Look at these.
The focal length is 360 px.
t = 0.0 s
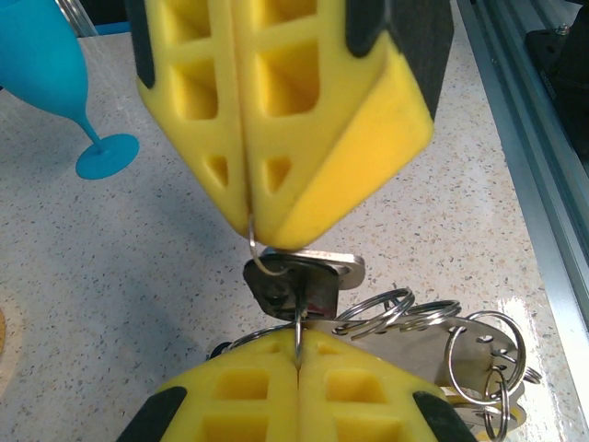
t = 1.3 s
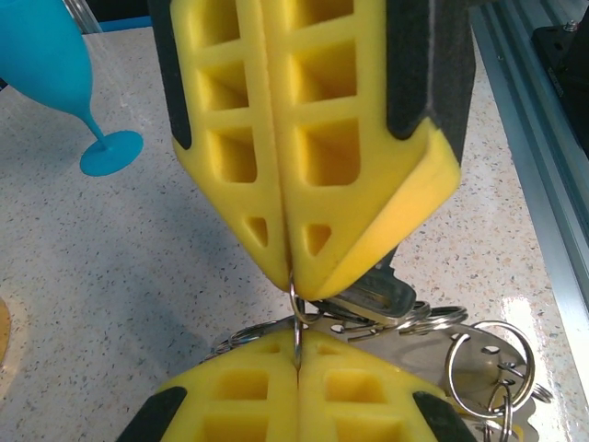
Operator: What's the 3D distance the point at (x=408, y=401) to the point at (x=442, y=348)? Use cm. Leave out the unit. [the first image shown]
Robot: 5.9
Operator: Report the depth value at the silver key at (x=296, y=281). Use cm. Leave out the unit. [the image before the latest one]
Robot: 9.7
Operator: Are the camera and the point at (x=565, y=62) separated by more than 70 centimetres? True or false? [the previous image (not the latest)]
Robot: False.
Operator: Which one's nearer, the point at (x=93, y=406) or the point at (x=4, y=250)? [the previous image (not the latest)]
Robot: point at (x=93, y=406)
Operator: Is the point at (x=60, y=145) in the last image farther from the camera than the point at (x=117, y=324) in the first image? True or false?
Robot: True.
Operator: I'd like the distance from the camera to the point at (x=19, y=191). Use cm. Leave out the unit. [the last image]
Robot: 39.4
